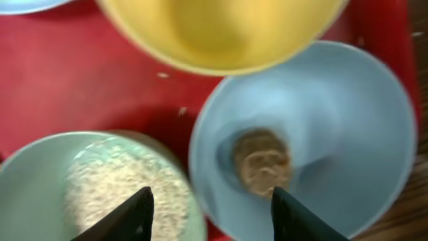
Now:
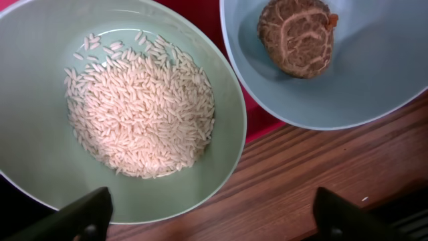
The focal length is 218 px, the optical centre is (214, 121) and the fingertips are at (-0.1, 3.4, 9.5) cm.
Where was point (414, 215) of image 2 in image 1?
out of view
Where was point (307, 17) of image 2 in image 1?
[265, 156]
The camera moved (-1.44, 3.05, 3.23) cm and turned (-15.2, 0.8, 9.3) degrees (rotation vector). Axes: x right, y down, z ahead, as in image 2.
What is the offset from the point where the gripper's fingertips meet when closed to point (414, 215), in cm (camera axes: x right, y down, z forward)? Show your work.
Same point in image 1: out of view, so can't triangulate
Depth by eye ≈ 21.9 cm
Right of the camera ≈ 20.4 cm
Down from the camera ≈ 9.6 cm
Offset = (right, down, depth) - fingertips = (20.4, 9.6, 21.9) - (-0.1, 3.4, 9.5) = (20.5, 6.2, 12.4) cm
Between the fingers? no
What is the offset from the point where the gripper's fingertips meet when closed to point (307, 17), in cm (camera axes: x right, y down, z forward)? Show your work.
Same point in image 1: (265, 156)
Lens distortion: small
Corrected for the turn = (265, 156) rotated by (15.2, -0.8, -9.3) degrees = (262, 90)
Disparity in y = 90 - 17 = 73 px
Pixels from centre = 90 - 121 = -31 px
Depth = (focal length × move down - pixels from centre × move ahead) / disparity = (218 × 3.05 - (-31) × 3.23) / 73 = (664.9 - (-100.13)) / 73 = 765.03 / 73 = 10.5 cm
Right of the camera ≈ 4.6 cm
Down from the camera ≈ -5.1 cm
Offset = (right, down, depth) - fingertips = (4.6, -5.1, 10.5) - (-0.1, 3.4, 9.5) = (4.7, -8.5, 1.0) cm
Between the fingers? no
